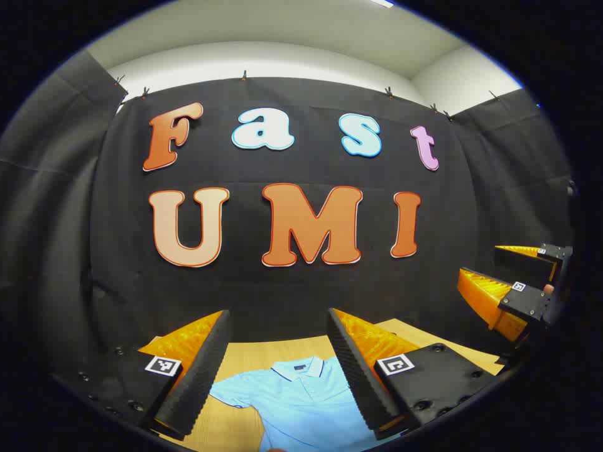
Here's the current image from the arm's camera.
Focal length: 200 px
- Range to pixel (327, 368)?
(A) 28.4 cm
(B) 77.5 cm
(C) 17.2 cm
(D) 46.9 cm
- D
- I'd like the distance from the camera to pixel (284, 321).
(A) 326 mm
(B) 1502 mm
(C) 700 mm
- C
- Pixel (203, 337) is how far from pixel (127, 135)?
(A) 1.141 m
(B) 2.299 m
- A
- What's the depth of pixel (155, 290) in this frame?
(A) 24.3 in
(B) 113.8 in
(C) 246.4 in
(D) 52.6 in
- A
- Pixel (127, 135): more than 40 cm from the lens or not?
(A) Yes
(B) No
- A
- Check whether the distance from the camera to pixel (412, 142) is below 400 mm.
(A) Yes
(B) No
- B
